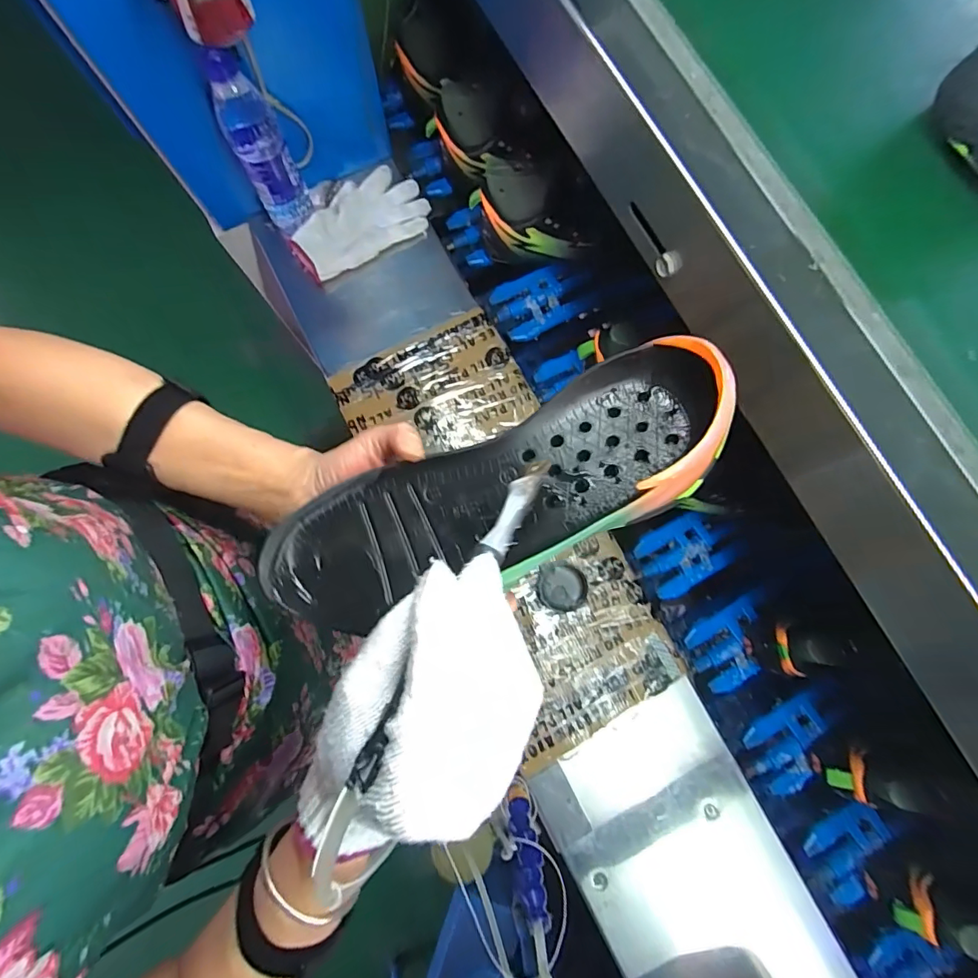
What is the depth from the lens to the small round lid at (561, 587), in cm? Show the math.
Opposite edges: (535, 587), (588, 587)
Physical span across the view ≈ 6.7 cm
Span in the image = 588 − 535 = 53 px
Focal length ≈ 480 px
Distance from the camera = focal length × physical span ÷ span in the image = 480 × 6.7 ÷ 53 = 60.7 cm
